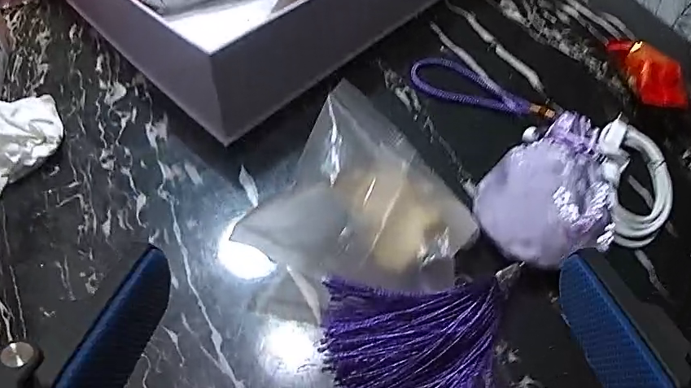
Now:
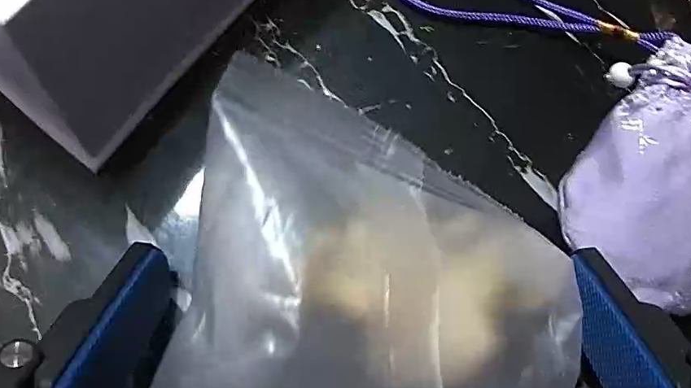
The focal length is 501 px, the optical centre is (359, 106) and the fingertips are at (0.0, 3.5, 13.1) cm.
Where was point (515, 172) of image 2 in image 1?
[459, 182]
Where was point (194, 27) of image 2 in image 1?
[293, 83]
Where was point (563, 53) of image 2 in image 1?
[510, 126]
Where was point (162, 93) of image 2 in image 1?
[270, 114]
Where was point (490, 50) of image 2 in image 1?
[463, 119]
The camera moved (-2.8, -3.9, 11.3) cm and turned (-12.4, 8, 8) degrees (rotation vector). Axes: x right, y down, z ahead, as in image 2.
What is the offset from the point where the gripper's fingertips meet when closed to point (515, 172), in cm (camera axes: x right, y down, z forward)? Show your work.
In image 1: (459, 182)
Lens distortion: small
Without the rotation = (459, 182) rotated by (12.4, -8, -8) degrees = (389, 63)
Shift in x = 389 - 515 = -126 px
Pixels from centre = 389 - 359 = 30 px
Depth = (focal length * move right - pixels from centre * move ahead) / shift = (501 * (-2.8) - 30 * 11.3) / (-126) = (-1402.8 - 339) / (-126) = -1741.8 / (-126) = 13.8 cm
Right of the camera ~ 4.5 cm
Down from the camera ~ 1.9 cm
Offset = (right, down, depth) - fingertips = (4.5, 1.9, 13.8) - (0.0, 3.5, 13.1) = (4.5, -1.6, 0.7) cm
Between the fingers? maybe
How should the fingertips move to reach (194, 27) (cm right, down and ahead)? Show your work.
In image 1: (293, 83)
Lens distortion: too large to triangulate
Depth ~ 14.4 cm
Right of the camera ~ -5.0 cm
Down from the camera ~ -2.4 cm
Offset = (right, down, depth) - fingertips = (-5.0, -2.4, 14.4) - (0.0, 3.5, 13.1) = (-5.0, -5.9, 1.3) cm
Between the fingers? no
